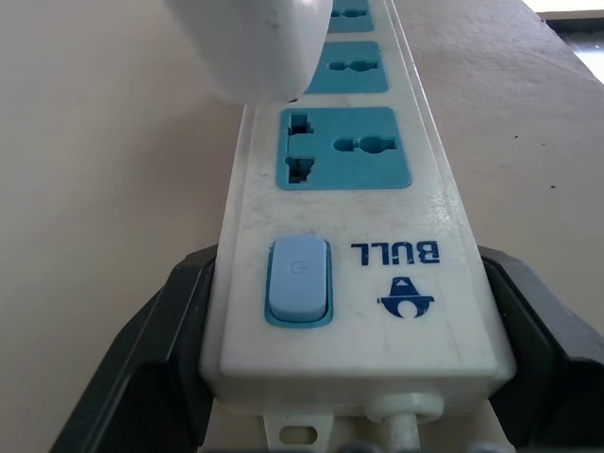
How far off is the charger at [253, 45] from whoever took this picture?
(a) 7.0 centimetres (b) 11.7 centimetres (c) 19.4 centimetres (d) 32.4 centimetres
a
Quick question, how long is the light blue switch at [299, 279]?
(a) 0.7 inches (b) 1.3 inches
a
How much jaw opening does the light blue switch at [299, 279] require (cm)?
1.1 centimetres.
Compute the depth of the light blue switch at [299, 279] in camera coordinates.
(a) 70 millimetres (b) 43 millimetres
a
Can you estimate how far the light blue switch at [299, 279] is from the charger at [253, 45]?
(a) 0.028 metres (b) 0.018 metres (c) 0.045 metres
c
